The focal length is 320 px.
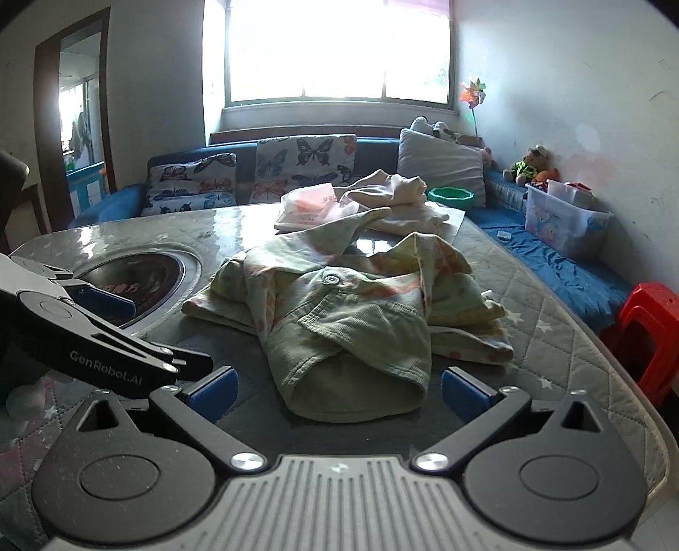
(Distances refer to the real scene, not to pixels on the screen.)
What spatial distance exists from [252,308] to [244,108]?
262.1 cm

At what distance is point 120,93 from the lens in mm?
1490

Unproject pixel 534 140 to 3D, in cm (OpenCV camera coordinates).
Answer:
(123.8, -97.3, 154.6)

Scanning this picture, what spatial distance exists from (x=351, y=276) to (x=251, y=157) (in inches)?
70.94

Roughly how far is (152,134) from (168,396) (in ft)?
7.739

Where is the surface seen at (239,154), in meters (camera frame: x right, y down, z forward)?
(-0.634, -0.873, 1.777)

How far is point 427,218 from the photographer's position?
488 mm

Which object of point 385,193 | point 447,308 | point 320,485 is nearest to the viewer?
point 320,485

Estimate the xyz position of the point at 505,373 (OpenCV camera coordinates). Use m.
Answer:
(0.144, 0.070, 0.240)

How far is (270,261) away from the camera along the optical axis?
28.9 cm

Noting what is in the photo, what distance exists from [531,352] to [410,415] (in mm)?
147

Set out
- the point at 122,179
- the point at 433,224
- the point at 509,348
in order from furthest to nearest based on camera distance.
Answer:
the point at 122,179, the point at 433,224, the point at 509,348

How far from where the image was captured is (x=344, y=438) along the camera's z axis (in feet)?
0.639

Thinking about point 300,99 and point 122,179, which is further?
point 300,99

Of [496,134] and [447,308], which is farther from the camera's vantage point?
[496,134]

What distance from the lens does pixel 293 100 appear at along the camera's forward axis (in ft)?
7.699

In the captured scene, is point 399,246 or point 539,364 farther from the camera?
point 399,246

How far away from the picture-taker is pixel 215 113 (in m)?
2.033

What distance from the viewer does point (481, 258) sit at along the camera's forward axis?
1.440 feet

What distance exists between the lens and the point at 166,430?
0.069m

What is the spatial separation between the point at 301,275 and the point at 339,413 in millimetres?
145

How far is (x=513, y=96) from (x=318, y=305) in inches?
90.35

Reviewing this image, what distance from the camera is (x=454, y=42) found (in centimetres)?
213.1
